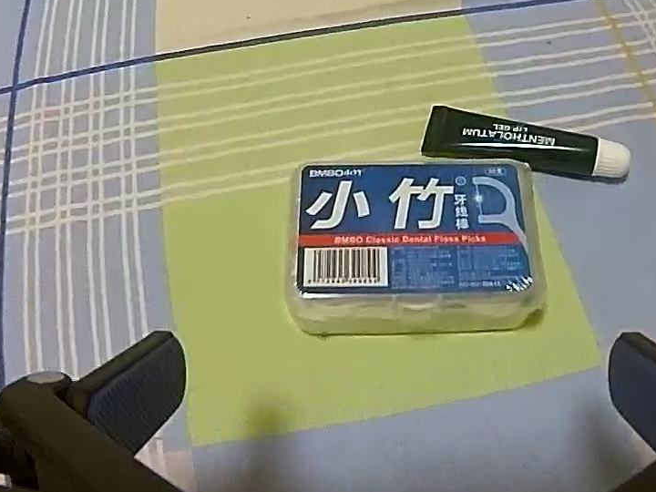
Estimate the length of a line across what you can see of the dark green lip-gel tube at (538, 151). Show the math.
Physical span ≈ 8.4 cm
Endpoints: (425, 129), (629, 170)
Span in the image = sqrt((629 - 425)^2 + (170 - 129)^2) = 208 px
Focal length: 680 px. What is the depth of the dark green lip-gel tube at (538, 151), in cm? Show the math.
Depth = focal length * physical span / span in the image = 680 * 8.4 / 208 = 27.5 cm
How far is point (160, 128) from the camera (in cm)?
27.3
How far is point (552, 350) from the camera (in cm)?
23.1
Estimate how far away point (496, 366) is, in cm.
22.8
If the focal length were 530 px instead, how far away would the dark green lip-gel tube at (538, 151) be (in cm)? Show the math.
Depth = focal length * physical span / span in the image = 530 * 8.4 / 208 = 21.4 cm
